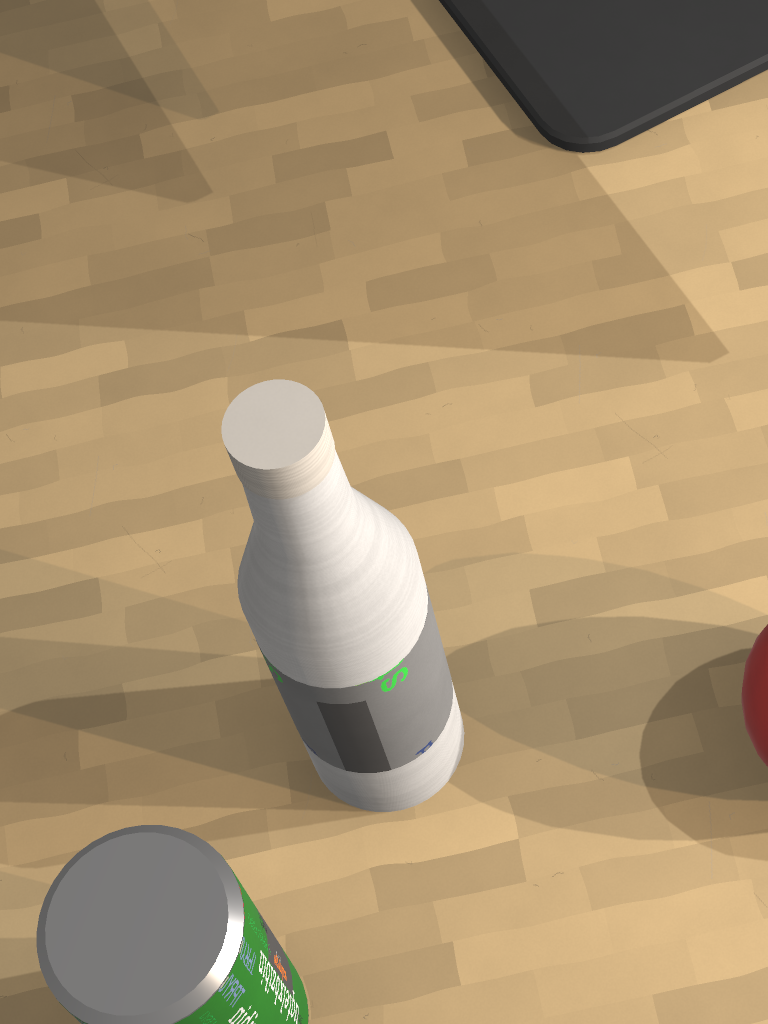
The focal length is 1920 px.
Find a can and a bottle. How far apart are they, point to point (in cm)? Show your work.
Can: at (162, 937), depth ~ 58.7 cm
Bottle: at (340, 609), depth ~ 59.5 cm
Difference across the image ~ 11.4 cm
Depth difference = 59.5 - 58.7 = 0.8 cm
Distance = sqrt(difference across the image**2 + depth difference**2) = sqrt(11.4**2 + 0.8**2) = 11.4 cm
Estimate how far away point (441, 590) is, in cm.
77.0
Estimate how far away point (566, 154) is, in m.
0.87
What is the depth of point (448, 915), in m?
0.70
